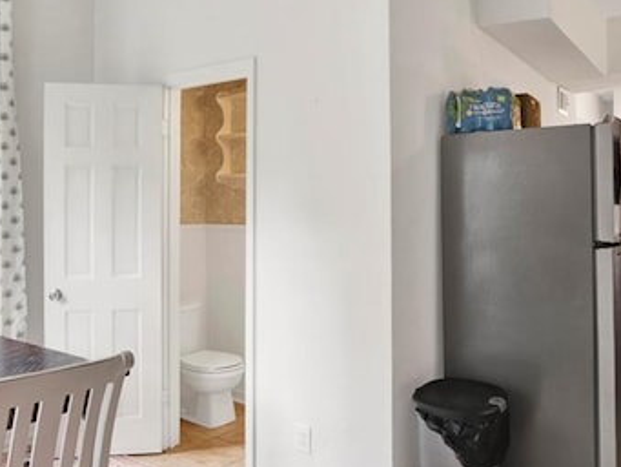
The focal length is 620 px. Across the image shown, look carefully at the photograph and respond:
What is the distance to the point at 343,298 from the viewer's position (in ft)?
9.24

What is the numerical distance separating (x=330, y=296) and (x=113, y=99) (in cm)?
170

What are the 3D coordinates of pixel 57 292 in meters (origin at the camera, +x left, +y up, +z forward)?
(1.41, -0.33, 3.40)

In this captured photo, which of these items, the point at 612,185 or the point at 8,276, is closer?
the point at 612,185

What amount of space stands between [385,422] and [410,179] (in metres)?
1.06

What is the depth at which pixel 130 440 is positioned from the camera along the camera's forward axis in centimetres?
347

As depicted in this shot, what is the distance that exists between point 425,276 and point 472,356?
442 mm

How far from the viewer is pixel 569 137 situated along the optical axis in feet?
8.90

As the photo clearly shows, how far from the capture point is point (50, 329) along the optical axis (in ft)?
11.2

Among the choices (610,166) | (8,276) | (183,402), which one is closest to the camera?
(610,166)

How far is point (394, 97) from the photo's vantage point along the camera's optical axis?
106 inches

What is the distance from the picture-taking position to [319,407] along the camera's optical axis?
9.51ft

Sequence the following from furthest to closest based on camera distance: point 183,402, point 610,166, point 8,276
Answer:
point 183,402, point 8,276, point 610,166

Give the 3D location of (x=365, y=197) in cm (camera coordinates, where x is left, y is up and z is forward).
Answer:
(-24, 16, 274)

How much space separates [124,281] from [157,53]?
1328 mm

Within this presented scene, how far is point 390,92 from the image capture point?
2.67 metres

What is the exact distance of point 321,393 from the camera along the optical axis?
2891 mm

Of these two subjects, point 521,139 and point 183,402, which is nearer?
point 521,139

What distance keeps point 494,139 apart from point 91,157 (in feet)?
7.03

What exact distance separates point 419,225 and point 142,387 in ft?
5.89

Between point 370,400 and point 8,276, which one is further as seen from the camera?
point 8,276

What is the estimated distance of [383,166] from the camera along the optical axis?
2.69 meters

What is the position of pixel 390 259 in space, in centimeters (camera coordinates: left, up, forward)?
(-34, -11, 268)
